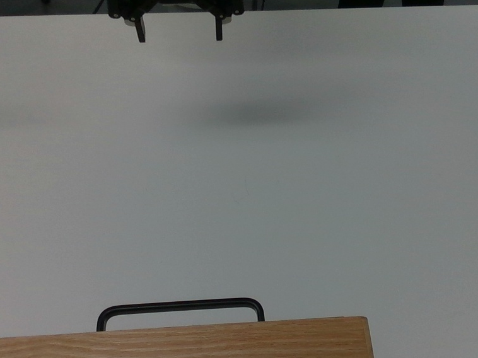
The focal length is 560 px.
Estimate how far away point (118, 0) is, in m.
0.617
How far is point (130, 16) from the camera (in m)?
0.639
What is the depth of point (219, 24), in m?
0.660
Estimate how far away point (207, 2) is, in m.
0.619
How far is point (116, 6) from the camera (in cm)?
62.5
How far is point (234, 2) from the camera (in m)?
0.626
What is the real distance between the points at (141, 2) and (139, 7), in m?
0.006
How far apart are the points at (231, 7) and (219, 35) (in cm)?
4.9
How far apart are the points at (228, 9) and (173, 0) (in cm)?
6.4
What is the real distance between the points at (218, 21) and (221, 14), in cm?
1.4
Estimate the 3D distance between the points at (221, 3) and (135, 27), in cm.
10.7
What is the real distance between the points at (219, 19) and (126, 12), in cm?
10.6
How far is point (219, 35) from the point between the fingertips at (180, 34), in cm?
5.0
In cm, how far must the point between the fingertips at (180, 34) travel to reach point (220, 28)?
5.3
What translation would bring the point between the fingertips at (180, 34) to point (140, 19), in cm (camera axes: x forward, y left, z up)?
-3.2, 4.2, 0.7
